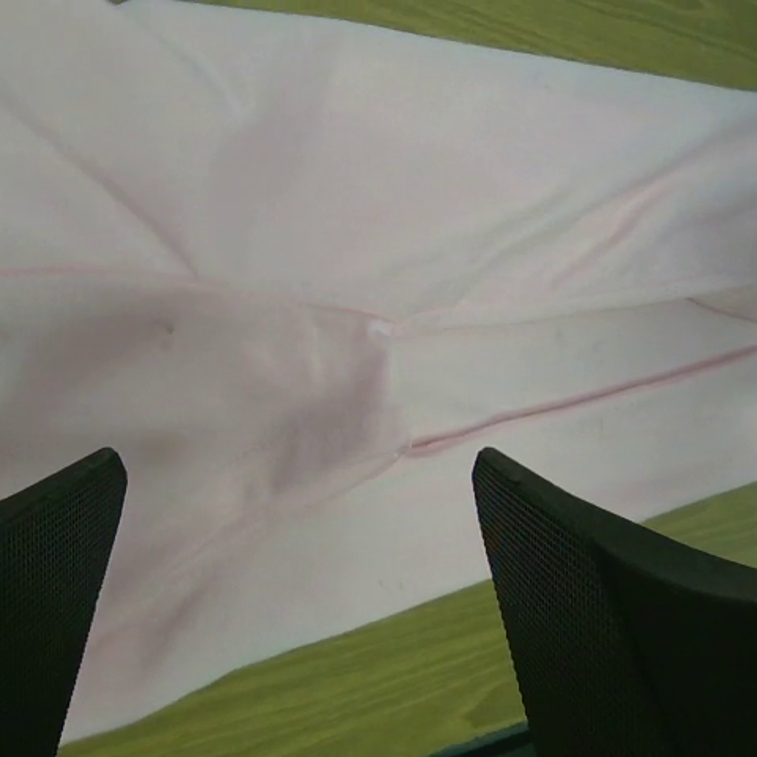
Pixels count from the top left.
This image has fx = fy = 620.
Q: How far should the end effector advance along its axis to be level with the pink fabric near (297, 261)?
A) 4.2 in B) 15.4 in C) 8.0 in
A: A
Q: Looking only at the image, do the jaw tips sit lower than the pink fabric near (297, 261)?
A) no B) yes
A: B
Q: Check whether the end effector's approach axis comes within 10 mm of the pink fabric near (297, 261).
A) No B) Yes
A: A
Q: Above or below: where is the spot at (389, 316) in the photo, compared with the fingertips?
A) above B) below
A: A
